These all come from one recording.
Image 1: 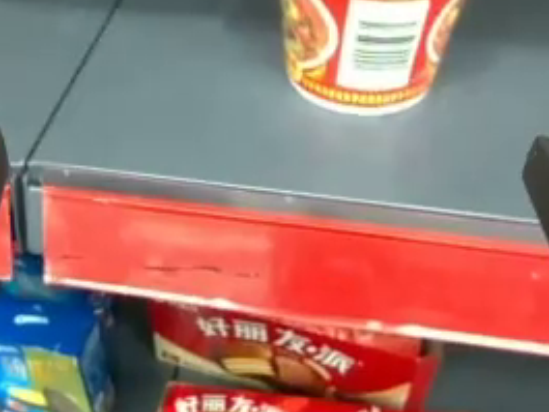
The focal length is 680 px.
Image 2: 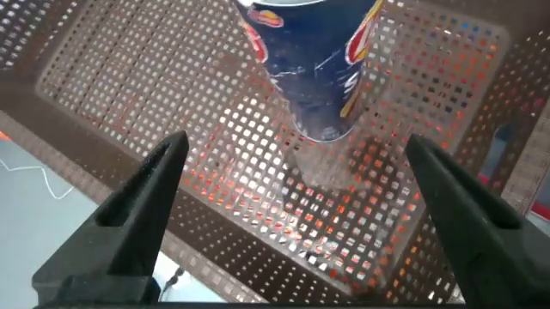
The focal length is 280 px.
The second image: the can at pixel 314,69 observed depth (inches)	5.7
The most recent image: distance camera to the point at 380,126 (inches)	10.8
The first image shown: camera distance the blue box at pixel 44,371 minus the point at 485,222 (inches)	11.6
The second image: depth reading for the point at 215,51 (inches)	12.7
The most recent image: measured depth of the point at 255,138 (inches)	11.8
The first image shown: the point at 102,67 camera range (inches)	12.5
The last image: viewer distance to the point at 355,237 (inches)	10.5
